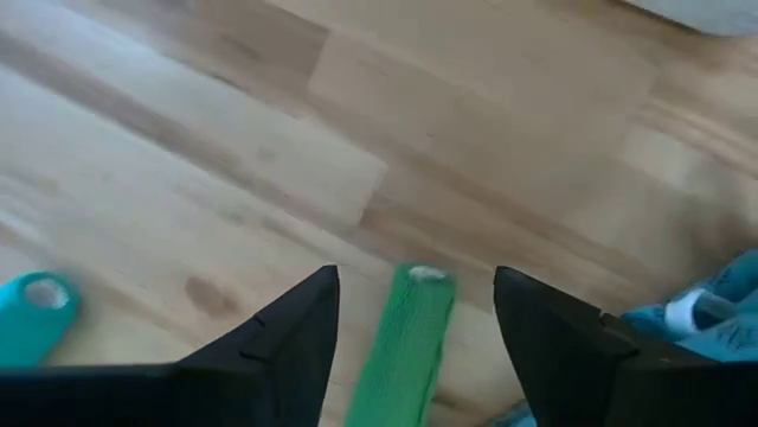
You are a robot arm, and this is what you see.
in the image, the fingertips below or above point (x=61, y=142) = below
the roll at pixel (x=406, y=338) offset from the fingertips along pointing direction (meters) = 0.06
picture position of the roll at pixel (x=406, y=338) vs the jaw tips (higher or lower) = lower
